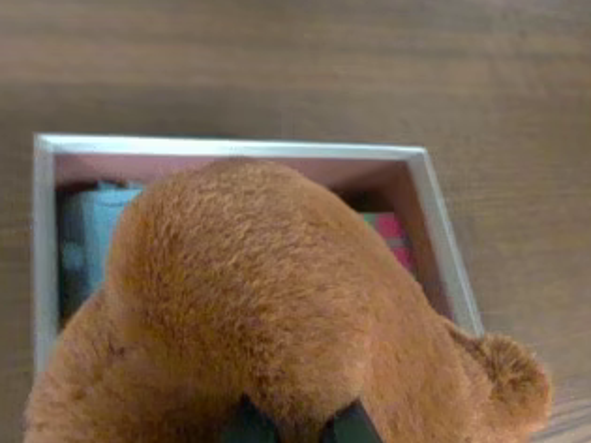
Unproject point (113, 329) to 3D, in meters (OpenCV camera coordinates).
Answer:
(-0.030, 0.018, 0.103)

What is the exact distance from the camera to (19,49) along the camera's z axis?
14.26 inches

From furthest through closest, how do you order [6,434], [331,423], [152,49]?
1. [152,49]
2. [6,434]
3. [331,423]

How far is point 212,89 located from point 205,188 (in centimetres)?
31.3

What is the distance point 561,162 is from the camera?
0.51 metres

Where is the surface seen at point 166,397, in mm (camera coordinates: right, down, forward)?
(-20, 27, 96)

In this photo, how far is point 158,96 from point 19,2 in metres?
0.10

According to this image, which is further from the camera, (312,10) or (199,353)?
(312,10)

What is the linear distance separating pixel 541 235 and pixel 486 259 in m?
0.06

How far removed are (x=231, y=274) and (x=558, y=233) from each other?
0.43m

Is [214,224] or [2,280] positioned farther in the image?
[2,280]

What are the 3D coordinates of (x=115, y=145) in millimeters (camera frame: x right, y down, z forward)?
(-77, -33, 262)

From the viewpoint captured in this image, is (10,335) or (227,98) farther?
(227,98)

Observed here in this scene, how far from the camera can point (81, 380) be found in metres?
0.10

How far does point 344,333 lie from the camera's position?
93 mm

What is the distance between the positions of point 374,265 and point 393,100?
37.4 centimetres

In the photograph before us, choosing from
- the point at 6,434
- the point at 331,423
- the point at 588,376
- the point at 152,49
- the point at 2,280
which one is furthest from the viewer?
the point at 588,376

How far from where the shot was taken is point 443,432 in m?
0.10

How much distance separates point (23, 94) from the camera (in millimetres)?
352

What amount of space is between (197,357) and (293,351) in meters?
0.01

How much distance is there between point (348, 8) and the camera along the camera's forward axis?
48.3 centimetres

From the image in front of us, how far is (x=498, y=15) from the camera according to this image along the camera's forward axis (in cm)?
55.6

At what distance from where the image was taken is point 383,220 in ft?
1.10
